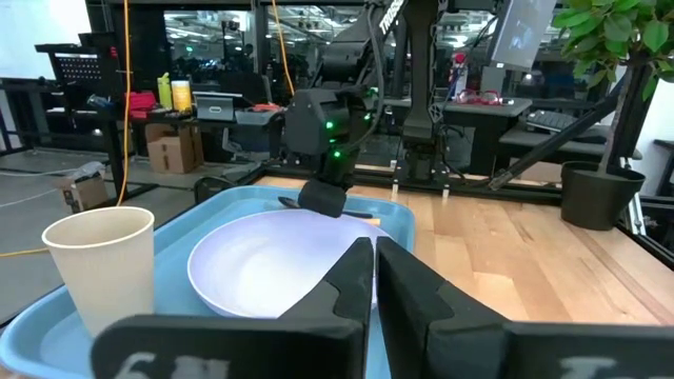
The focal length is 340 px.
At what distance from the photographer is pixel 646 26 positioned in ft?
1.549

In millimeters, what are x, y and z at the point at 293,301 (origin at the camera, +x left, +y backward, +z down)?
(51, -374, 120)

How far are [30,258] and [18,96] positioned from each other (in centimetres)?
278.8

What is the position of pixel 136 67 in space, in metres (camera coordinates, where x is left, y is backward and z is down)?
(2.274, -3.773, -1.393)

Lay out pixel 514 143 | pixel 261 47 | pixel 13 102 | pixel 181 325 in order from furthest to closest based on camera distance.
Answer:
1. pixel 13 102
2. pixel 261 47
3. pixel 514 143
4. pixel 181 325

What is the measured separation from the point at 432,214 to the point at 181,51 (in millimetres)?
3982

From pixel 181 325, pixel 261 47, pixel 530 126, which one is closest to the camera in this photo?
pixel 181 325

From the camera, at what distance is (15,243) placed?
7.598 ft

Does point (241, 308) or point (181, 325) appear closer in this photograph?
point (181, 325)

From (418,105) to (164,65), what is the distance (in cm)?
396.2

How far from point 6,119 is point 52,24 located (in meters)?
1.558

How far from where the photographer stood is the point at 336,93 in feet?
1.383

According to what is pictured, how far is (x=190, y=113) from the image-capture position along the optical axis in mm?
2279

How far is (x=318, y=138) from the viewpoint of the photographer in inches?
16.00

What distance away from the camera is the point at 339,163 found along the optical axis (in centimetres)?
47.6

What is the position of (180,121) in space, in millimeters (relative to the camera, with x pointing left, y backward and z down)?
(1017, -2165, -453)

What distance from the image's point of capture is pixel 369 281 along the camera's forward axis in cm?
7.4

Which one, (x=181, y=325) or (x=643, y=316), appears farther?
(x=643, y=316)

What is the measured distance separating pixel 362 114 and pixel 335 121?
0.200 feet

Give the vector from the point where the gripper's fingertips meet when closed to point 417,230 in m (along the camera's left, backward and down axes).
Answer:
(-0.120, -0.464, 0.044)

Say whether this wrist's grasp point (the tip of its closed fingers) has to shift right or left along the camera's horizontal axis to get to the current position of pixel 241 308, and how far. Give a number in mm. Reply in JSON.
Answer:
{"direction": "left", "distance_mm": 113}

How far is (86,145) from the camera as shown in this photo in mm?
4033

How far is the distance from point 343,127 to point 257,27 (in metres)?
3.411

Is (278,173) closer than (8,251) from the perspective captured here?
Yes

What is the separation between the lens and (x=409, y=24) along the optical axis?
0.621m

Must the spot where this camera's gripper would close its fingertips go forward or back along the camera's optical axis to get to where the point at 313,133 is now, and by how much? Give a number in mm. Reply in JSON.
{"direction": "forward", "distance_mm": 300}

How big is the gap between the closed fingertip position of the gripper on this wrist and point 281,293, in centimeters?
30.4
